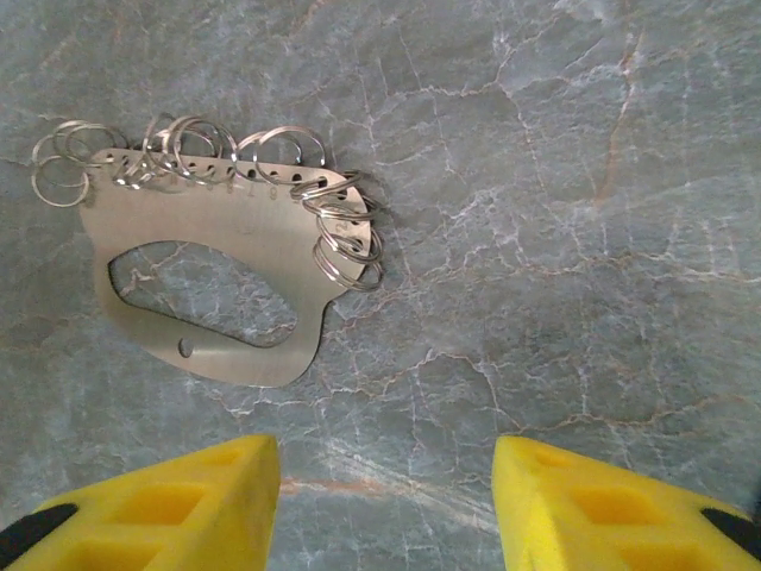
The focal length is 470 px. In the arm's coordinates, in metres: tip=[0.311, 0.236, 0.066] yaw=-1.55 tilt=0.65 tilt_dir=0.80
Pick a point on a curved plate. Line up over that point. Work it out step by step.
Curved plate: pixel (244, 219)
Going straight down, the gripper lands at: (462, 401)
Offset right in the image ~ -0.081 m
Offset up in the image ~ 0.058 m
Image right, in the arm's axes = (cos(yaw), sin(yaw)) = (cos(-1.55), sin(-1.55)) = (0.021, -1.000)
Image up, in the arm's axes = (-sin(yaw), cos(yaw)) = (1.000, 0.021)
Move = offset right * image right + offset up * image up = -0.081 * (0.021, -1.000) + 0.058 * (1.000, 0.021) = (0.056, 0.082) m
Target = tip + move = (0.311, 0.236) + (0.056, 0.082) = (0.367, 0.318) m
Length of the move = sqrt(0.056**2 + 0.082**2) = 0.099 m
Already lined up (within 0.02 m)? 0.099 >= 0.02, so no
